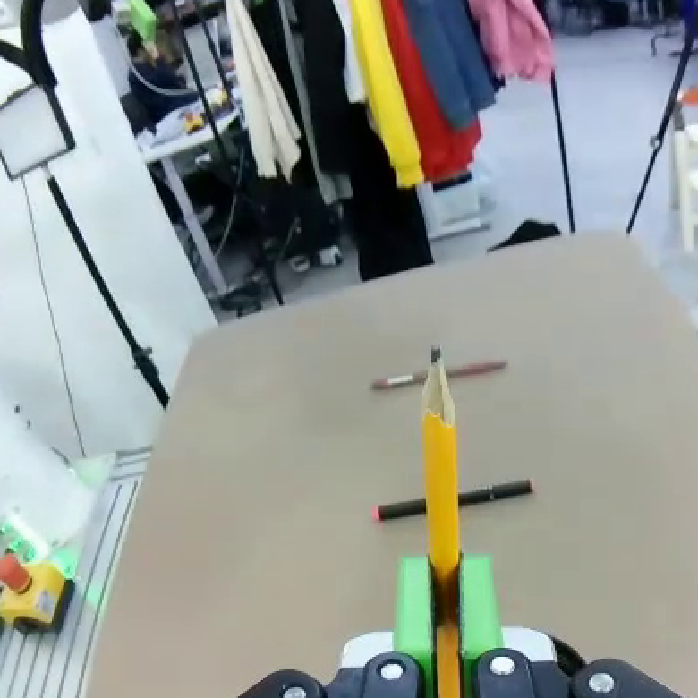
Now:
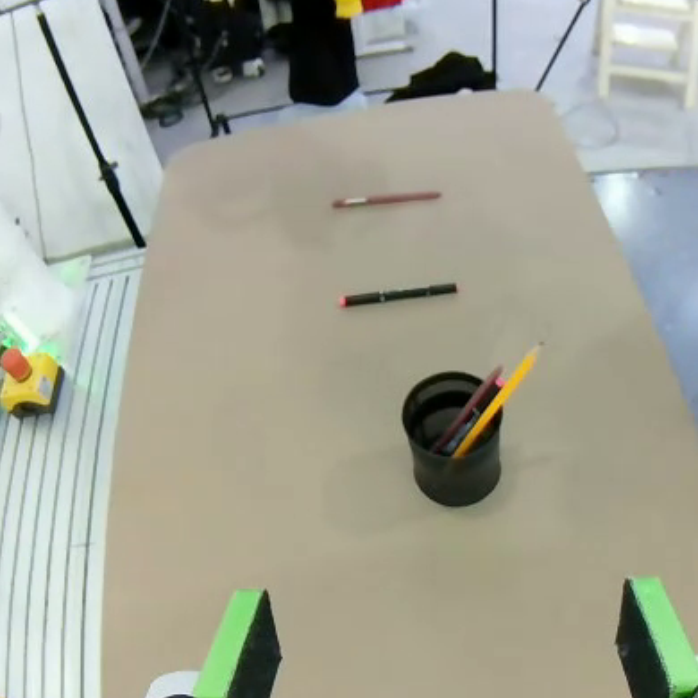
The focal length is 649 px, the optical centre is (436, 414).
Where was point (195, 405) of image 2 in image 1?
[183, 650]
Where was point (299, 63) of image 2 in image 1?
[366, 241]
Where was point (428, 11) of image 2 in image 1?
[501, 183]
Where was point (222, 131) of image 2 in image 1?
hidden
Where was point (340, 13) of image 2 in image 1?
[402, 182]
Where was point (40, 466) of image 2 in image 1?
[39, 688]
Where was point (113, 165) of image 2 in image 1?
[147, 351]
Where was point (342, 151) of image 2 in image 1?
[387, 319]
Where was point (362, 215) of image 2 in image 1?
[409, 398]
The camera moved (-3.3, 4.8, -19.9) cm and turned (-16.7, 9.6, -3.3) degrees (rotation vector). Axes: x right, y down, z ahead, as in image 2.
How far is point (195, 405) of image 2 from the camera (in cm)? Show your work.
Same point in image 1: (183, 650)
Lens distortion: too large to triangulate
Depth by eye ≈ 66.9 cm
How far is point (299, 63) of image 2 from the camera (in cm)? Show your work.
Same point in image 1: (366, 241)
Lens distortion: too large to triangulate
Depth by eye ≈ 185.4 cm
